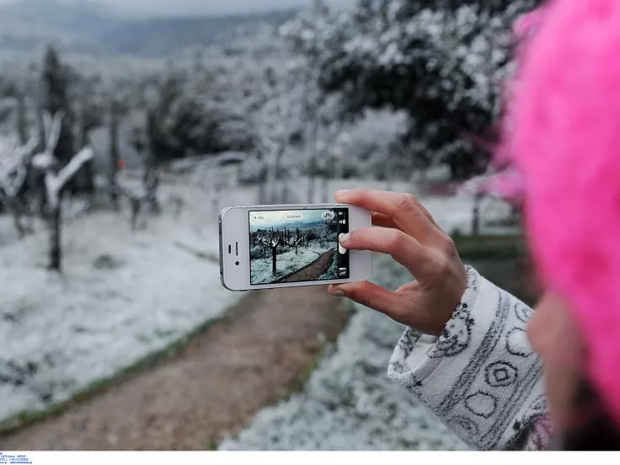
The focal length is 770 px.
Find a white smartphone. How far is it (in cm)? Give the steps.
Location: (290, 246)
Opposite edges: (221, 249), (371, 253)
Apparent size = sqrt((371 - 221)**2 + (253 - 249)**2) = 150 px
Real size ~ 11.2 cm
Distance from the camera = focal length * real size / apparent size = 770 * 11.2 / 150 = 57.5 cm
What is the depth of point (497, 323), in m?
0.473
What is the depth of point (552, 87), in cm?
31.3
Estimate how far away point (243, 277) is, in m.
0.576
